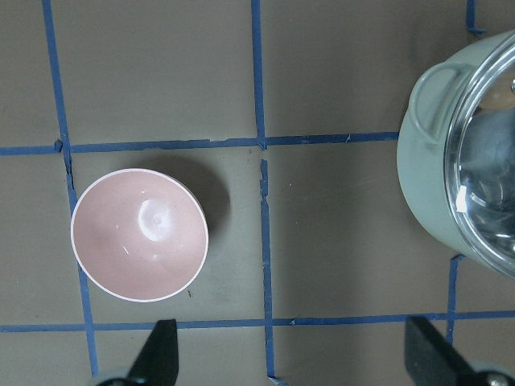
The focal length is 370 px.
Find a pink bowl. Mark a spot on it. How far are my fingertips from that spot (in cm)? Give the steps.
Where the fingertips would meet: pixel (288, 328), depth: about 16.0 cm
Pink bowl: pixel (138, 235), depth: about 46.0 cm
Forward = object depth - fingertip depth = 46.0 - 16.0 = 30.0 cm
Right of the fingertips: about -16.1 cm
Down from the fingertips: about -0.7 cm
Straight-line distance = sqrt(forward^2 + right^2 + down^2) = sqrt(30.0^2 + (-16.1)^2 + (-0.7)^2) = 34.1 cm
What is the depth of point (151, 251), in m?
0.461
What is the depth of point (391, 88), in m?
0.436
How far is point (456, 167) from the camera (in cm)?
32.3
